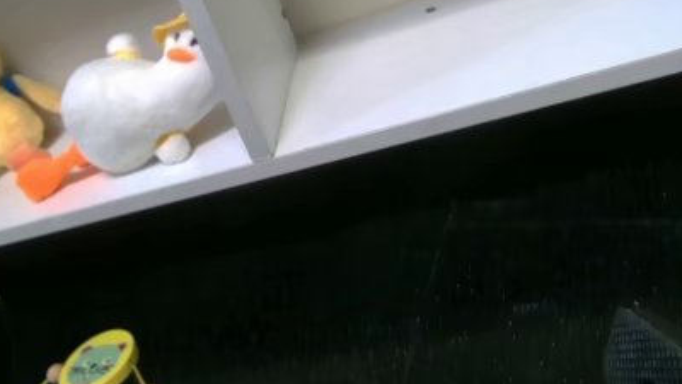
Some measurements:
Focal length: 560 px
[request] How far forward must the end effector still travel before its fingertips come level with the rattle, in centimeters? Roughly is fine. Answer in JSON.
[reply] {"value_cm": 16}
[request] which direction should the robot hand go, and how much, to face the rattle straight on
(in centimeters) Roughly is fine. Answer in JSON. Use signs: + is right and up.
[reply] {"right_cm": -11, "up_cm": -21}
